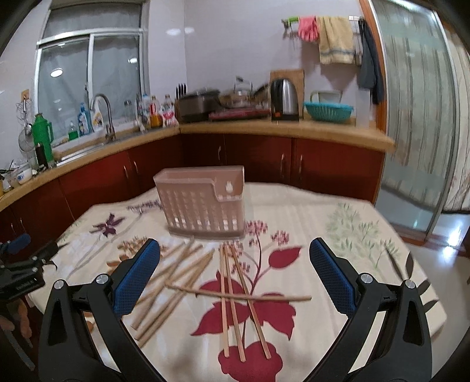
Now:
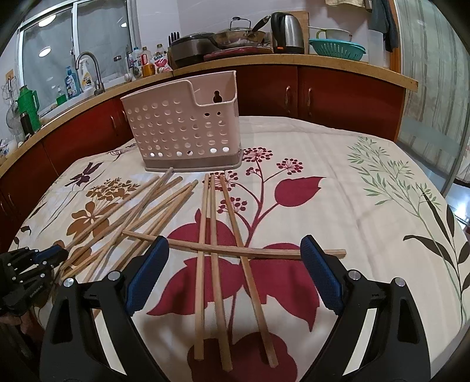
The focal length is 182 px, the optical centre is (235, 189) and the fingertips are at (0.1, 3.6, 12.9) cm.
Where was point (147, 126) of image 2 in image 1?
[176, 205]
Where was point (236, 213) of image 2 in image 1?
[244, 274]
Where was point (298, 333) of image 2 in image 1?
[282, 341]
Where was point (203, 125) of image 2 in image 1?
[220, 212]
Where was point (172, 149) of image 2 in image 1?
[195, 224]
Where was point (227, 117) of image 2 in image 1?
[238, 208]
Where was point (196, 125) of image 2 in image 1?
[215, 211]
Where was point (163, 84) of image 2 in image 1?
[192, 180]
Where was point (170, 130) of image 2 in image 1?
[195, 212]
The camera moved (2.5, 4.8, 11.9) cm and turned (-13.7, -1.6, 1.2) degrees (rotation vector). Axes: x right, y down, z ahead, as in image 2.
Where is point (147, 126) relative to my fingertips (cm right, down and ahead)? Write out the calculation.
Match in image 1: (176, 205)
Lens distortion: too large to triangulate
Depth ~ 25.1 cm
Right of the camera ~ -13.9 cm
Down from the camera ~ -10.0 cm
Offset = (right, down, depth) - fingertips = (-13.9, -10.0, 25.1) - (0.1, 3.6, 12.9) = (-14.0, -13.6, 12.2) cm
Between the fingers? no
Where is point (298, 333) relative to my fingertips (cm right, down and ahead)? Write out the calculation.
Match in image 1: (282, 341)
Lens distortion: too large to triangulate
Depth ~ 10.2 cm
Right of the camera ~ 4.9 cm
Down from the camera ~ 11.3 cm
Offset = (right, down, depth) - fingertips = (4.9, 11.3, 10.2) - (0.1, 3.6, 12.9) = (4.8, 7.7, -2.7) cm
Between the fingers? no
